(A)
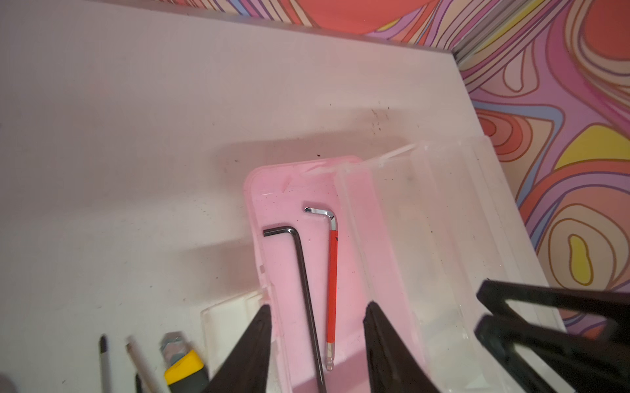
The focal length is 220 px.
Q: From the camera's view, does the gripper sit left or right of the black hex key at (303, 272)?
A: right
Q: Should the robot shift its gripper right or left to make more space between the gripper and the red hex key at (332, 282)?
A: left
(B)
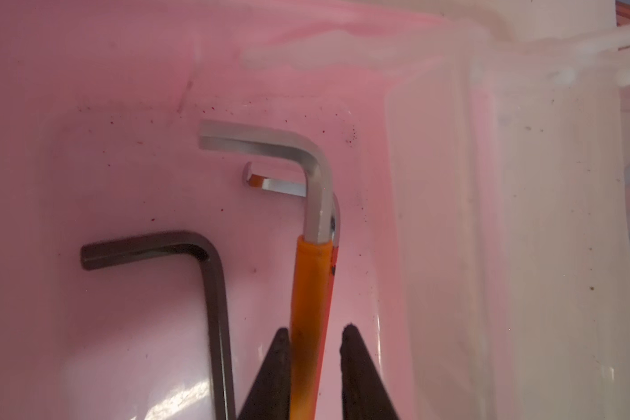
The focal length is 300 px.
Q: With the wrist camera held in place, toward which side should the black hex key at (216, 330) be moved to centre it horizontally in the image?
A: right
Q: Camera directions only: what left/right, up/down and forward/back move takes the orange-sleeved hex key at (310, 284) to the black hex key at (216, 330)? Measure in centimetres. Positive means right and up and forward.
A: -3.8, -2.9, 3.3
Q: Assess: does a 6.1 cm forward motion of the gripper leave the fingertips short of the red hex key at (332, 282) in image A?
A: Yes
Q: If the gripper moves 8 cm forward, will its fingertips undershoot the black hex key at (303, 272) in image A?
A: Yes
